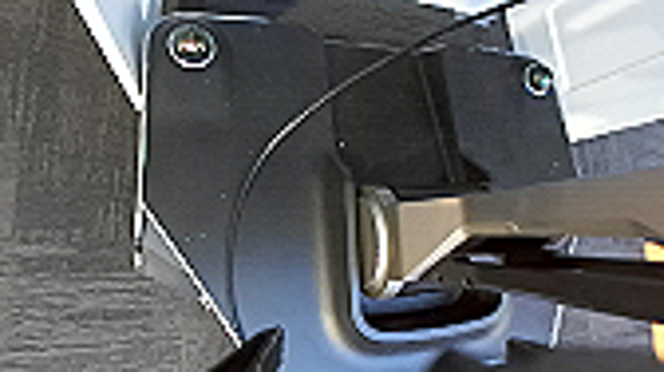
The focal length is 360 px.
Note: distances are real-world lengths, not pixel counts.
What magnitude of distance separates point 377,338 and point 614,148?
1.132 meters

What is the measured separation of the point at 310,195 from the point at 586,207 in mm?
287

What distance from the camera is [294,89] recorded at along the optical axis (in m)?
0.458

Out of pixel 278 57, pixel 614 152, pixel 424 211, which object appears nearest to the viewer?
pixel 424 211

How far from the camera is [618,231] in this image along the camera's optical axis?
0.180m

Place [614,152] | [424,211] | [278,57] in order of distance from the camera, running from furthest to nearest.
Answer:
[614,152] → [278,57] → [424,211]

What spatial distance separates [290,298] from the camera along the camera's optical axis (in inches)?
15.46

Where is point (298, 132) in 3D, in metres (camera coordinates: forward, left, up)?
(0.445, 0.036, 0.079)

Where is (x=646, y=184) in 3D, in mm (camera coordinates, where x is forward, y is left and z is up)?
(167, -151, 6)

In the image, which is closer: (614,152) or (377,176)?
(377,176)

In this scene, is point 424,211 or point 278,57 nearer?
point 424,211

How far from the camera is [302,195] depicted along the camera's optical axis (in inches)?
16.77

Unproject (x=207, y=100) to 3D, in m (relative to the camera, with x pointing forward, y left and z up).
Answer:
(0.418, 0.142, 0.112)

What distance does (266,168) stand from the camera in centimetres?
42.1

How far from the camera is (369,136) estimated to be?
50.9 centimetres

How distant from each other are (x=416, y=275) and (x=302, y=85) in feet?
0.925

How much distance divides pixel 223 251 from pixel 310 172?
13.8 cm

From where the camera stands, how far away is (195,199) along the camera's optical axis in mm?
388

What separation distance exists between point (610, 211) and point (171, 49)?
1.433ft

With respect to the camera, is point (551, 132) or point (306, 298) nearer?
point (306, 298)

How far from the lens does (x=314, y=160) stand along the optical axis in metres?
0.442

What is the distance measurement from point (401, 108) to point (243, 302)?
36.1 centimetres

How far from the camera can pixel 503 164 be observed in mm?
538
